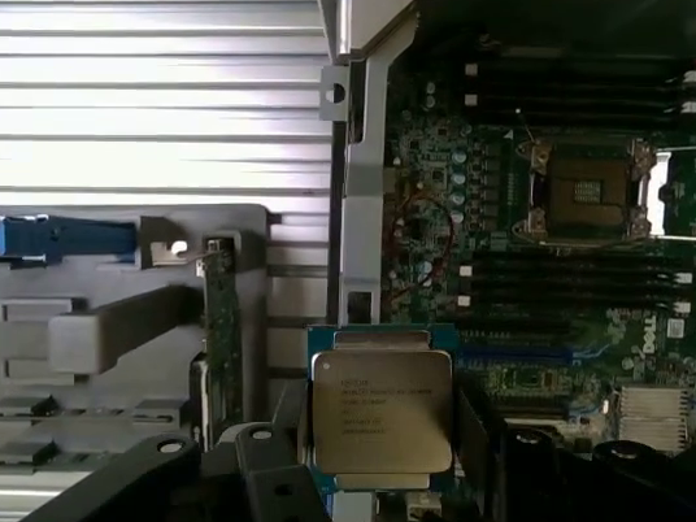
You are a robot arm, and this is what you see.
Is the distance from the camera to the surface at (x=20, y=142) smaller than the distance from the camera to the cpu located at (x=379, y=422)? (yes/no)

No

The surface at (x=695, y=37) and the surface at (x=326, y=405): which is further from the camera?

surface at (x=695, y=37)

How far is the socket located at (x=587, y=188) from where the picture was taken (m)? Digits only.

0.362

Along the viewing direction, how far away is the surface at (x=621, y=162) (m)? Digits only.

0.360

What distance is the surface at (x=518, y=343) from the camera at (m)? Digits only.

0.374

how far away is the surface at (x=674, y=355) from the camera in this shot
In m, please. Digits only.

0.370

0.2 m: is the surface at (x=49, y=73) farther than that from the camera? (yes/no)

Yes

Based on this photo, what's the distance between the cpu located at (x=379, y=422) and the socket located at (x=587, y=188) (m)? Digits only.

0.293

